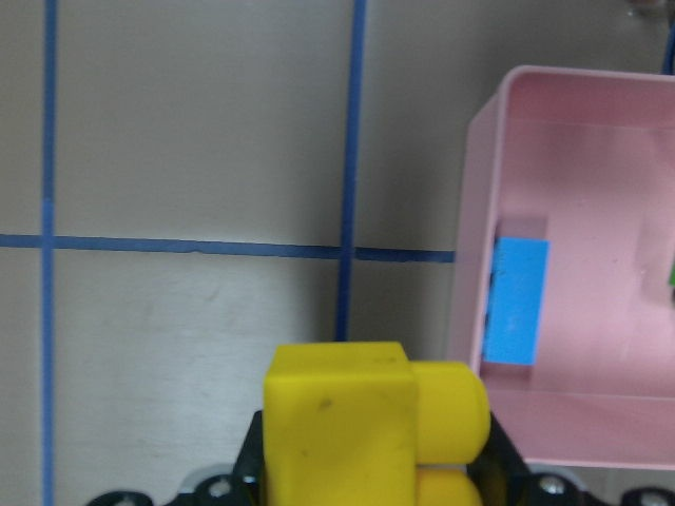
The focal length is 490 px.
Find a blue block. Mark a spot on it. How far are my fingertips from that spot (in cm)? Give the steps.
Where the fingertips would meet: pixel (378, 430), depth ≈ 16.0 cm
Blue block: pixel (519, 260), depth ≈ 36.5 cm
Ahead = object depth − fingertip depth = 36.5 − 16.0 = 20.5 cm
Right of the fingertips ≈ 12.1 cm
Down from the fingertips ≈ -5.3 cm
Total distance = √(ahead² + right² + down²) = √(20.5² + 12.1² + (-5.3)²) = 24.4 cm
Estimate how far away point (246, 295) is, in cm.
40.2
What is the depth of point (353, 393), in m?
0.113
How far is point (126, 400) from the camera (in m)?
0.408
